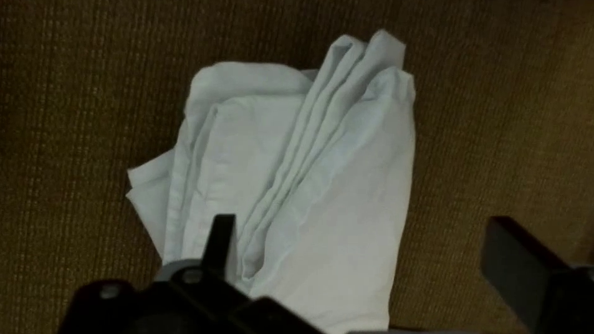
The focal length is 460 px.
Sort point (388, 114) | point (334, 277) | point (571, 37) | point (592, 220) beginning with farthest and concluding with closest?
point (592, 220) → point (571, 37) → point (334, 277) → point (388, 114)

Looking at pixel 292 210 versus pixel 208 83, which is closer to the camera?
pixel 208 83

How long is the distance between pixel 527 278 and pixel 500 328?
0.938 feet

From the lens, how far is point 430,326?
0.361 m

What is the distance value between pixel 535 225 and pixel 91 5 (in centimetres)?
35.1

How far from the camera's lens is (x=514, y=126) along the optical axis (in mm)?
343

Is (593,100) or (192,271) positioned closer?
(192,271)

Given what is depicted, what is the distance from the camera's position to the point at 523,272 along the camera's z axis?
0.138m

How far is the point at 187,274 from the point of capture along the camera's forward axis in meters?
0.112

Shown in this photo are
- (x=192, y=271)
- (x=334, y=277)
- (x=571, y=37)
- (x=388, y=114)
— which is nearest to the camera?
(x=192, y=271)

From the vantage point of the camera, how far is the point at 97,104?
26.2 centimetres

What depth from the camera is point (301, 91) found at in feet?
0.800

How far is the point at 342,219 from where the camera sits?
0.267 m

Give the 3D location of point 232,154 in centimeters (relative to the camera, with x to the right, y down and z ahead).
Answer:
(-3.3, -0.6, 22.9)

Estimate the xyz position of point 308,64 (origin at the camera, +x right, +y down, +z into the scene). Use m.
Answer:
(0.007, -0.064, 0.287)

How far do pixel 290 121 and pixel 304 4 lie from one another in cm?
8.3

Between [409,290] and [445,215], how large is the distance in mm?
62

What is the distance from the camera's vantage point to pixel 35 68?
0.252m

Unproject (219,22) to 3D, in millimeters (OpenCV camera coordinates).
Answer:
(-45, -84, 268)

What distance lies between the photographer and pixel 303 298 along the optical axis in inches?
10.71

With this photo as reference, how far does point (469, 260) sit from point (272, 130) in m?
0.210

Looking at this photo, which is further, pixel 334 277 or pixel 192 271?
pixel 334 277

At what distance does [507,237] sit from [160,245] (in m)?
0.189
